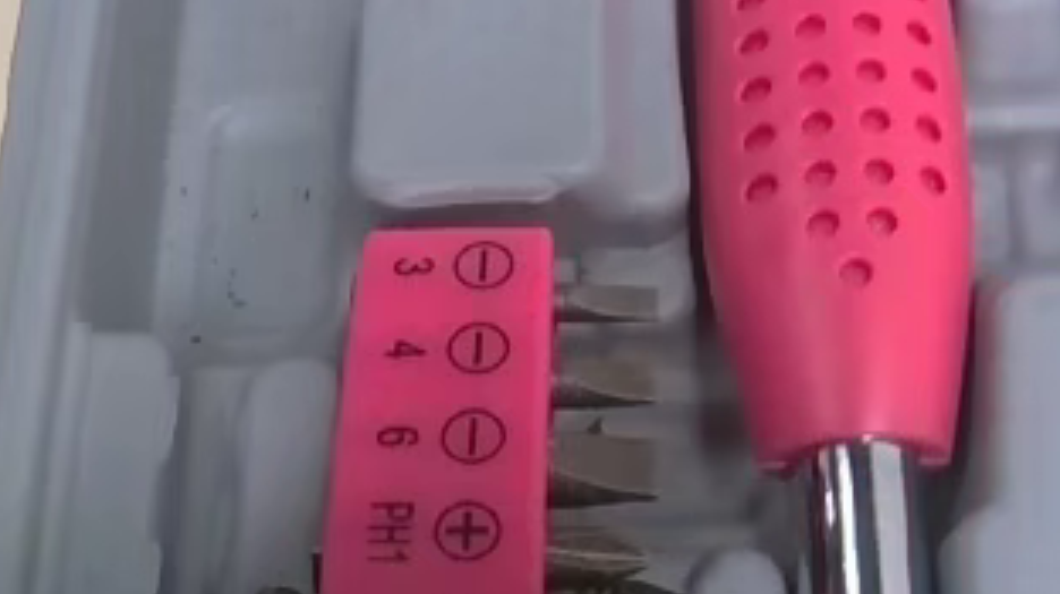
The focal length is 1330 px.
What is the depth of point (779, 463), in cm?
10.4
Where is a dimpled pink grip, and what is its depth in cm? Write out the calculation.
Pixel: (827, 69)
Endpoints: (697, 71), (955, 60)
Apparent span = sqrt((955 - 697)^2 + (71 - 60)^2) = 258 px
Actual span: about 2.1 cm
Distance = focal length * actual span / apparent span = 1330 * 2.1 / 258 = 10.8 cm
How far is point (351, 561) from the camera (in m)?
0.099
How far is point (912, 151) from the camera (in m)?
0.105
